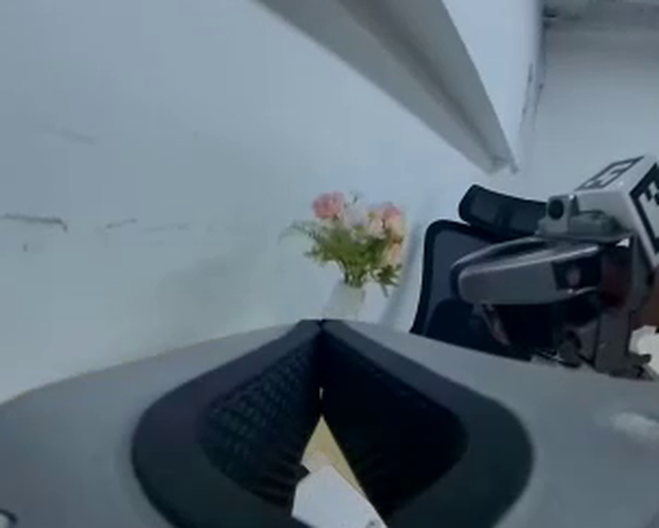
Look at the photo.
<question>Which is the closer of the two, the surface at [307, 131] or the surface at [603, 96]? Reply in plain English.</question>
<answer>Of the surface at [603, 96] and the surface at [307, 131], the one nearer the lens is the surface at [307, 131].</answer>
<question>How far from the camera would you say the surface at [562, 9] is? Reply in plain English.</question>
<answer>From the viewpoint of this photo, the surface at [562, 9] is 6.6 ft away.</answer>
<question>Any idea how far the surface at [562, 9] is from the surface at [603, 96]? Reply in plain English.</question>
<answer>The Euclidean distance from the surface at [562, 9] to the surface at [603, 96] measures 3.0 ft.</answer>
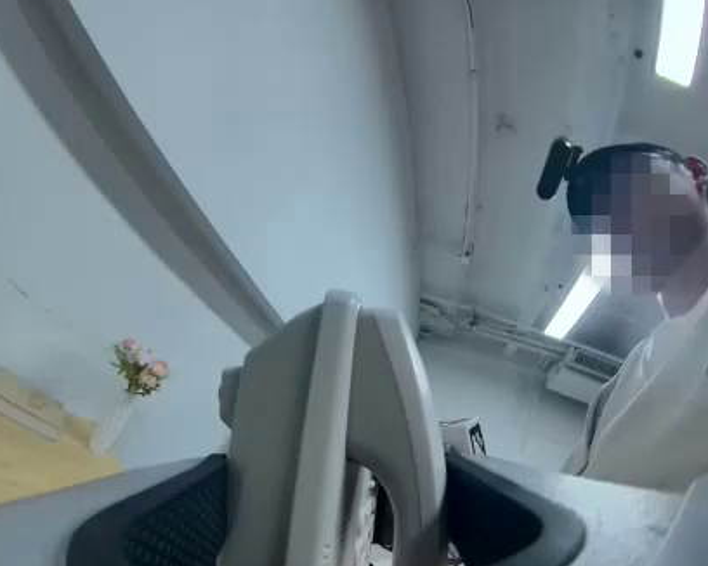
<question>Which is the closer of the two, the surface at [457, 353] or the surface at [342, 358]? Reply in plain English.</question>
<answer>Of the surface at [342, 358] and the surface at [457, 353], the one nearer the lens is the surface at [342, 358].</answer>
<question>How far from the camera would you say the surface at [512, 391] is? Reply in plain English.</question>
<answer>From the viewpoint of this photo, the surface at [512, 391] is 9.7 ft away.</answer>
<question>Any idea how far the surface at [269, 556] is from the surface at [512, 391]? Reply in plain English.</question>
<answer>The Euclidean distance from the surface at [269, 556] to the surface at [512, 391] measures 12.5 ft.</answer>
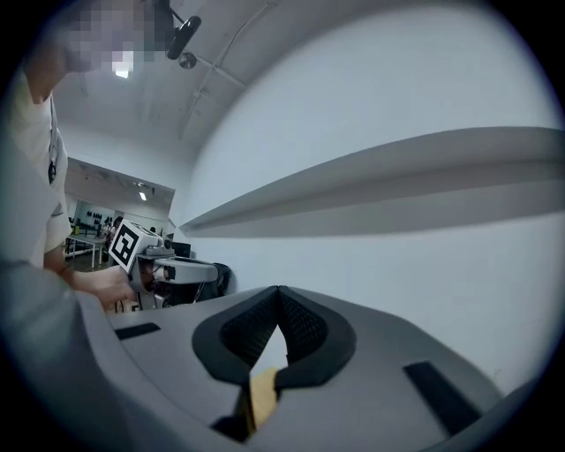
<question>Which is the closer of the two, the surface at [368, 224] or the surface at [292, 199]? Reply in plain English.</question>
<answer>Of the surface at [292, 199] and the surface at [368, 224], the one nearer the lens is the surface at [368, 224].</answer>
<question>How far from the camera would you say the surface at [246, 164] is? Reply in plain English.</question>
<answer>From the viewpoint of this photo, the surface at [246, 164] is 1.9 ft away.</answer>
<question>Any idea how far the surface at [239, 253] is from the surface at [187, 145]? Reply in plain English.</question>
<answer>The Euclidean distance from the surface at [239, 253] to the surface at [187, 145] measures 9.7 ft.</answer>
